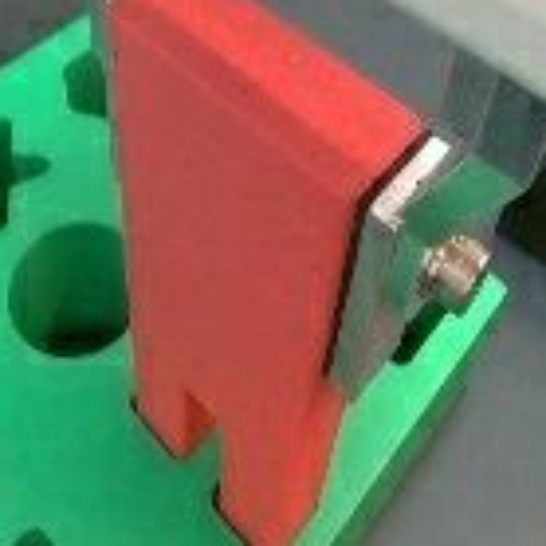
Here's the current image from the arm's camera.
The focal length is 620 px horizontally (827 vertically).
Depth of the surface at [382, 233] from the viewer?
[1] 2in
[2] 4in
2
Depth of the surface at [457, 29] from the viewer?
[1] 3in
[2] 4in
1
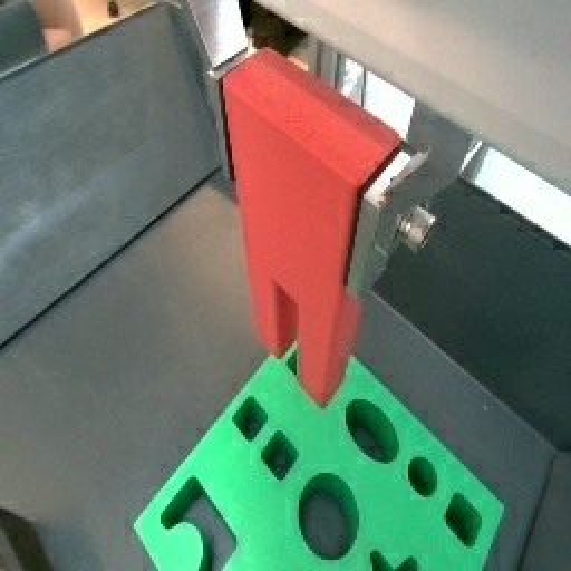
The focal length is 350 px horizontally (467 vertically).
Depth of the surface at [36, 429] from the viewer?
[1] 7in
[2] 71in
[3] 33in
[4] 15in
4
Depth of the surface at [166, 549] from the viewer?
[1] 39in
[2] 25in
[3] 17in
[4] 11in
4
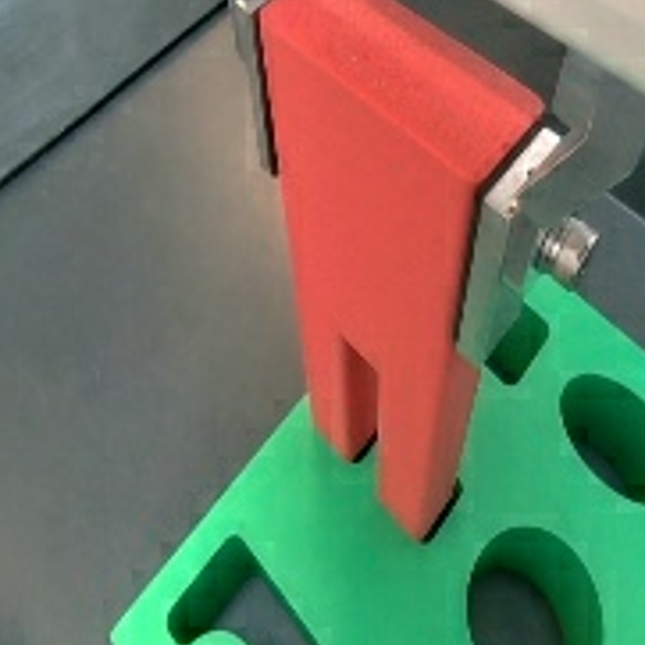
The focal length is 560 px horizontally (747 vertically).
Depth of the surface at [201, 497] from the viewer?
[1] 11in
[2] 20in
[3] 35in
1
Depth of the surface at [251, 354] from the viewer?
[1] 21in
[2] 13in
[3] 34in
2
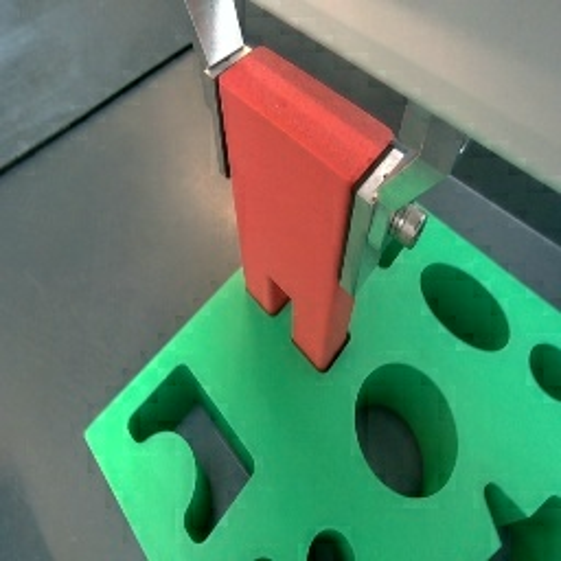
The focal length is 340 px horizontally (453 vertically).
Depth of the surface at [559, 410] from the viewer?
[1] 7in
[2] 4in
1
Depth of the surface at [371, 327] from the viewer?
[1] 4in
[2] 2in
[3] 8in
[4] 15in
3
